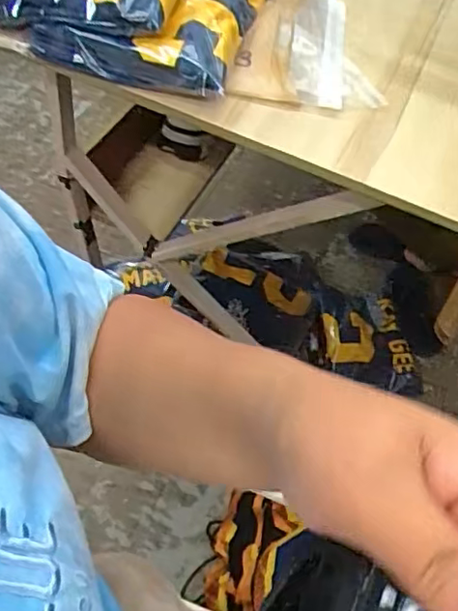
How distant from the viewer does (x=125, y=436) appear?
0.317m

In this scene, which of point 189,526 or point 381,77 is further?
point 189,526

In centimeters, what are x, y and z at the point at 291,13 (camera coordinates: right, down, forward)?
(7.3, -33.6, 70.3)

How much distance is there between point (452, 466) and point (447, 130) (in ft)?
1.919

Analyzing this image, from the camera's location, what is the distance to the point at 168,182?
102.6 cm

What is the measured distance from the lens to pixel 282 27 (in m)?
0.703

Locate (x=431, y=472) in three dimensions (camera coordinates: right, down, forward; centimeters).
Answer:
(5.7, 4.7, 16.5)

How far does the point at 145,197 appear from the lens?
102.7 centimetres

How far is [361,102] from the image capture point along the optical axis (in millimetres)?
642

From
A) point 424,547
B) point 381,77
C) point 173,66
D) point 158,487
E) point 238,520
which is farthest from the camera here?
point 158,487

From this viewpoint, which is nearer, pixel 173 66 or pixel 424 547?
pixel 424 547

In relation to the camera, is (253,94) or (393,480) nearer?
(393,480)

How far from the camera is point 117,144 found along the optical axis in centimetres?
103.5

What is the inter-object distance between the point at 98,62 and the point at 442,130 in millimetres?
371

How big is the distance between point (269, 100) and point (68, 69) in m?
0.200

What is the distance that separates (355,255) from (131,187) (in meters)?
0.587

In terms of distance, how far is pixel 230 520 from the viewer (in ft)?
3.227

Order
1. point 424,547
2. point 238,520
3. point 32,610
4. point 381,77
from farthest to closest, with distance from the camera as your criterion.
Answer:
point 238,520 > point 381,77 > point 32,610 > point 424,547

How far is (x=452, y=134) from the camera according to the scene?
66.3 cm

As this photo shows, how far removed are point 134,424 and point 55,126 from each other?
149.7 centimetres

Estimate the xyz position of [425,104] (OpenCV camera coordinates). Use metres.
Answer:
(0.223, -0.227, 0.676)

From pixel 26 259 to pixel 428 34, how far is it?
25.47 inches

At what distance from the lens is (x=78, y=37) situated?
1.938ft
